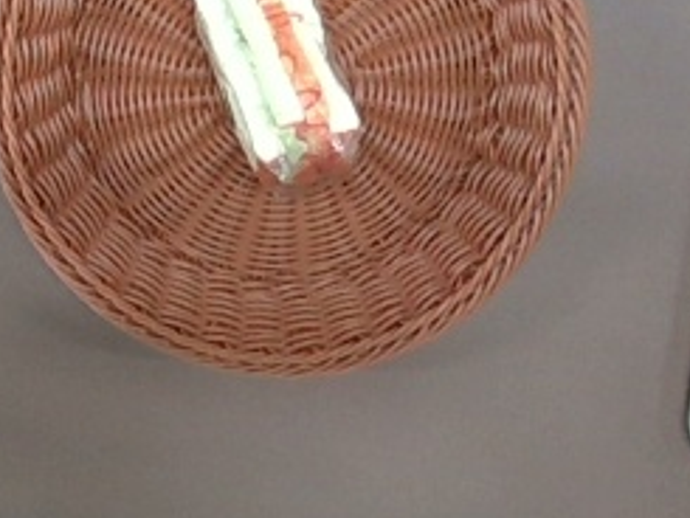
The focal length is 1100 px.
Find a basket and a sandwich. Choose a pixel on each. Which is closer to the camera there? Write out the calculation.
Basket: pixel (74, 139), depth ≈ 57.9 cm
Sandwich: pixel (268, 38), depth ≈ 47.8 cm
Depths: 47.8 < 57.9
Answer: sandwich
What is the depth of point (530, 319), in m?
0.612
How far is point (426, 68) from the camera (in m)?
0.565
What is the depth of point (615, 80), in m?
0.577
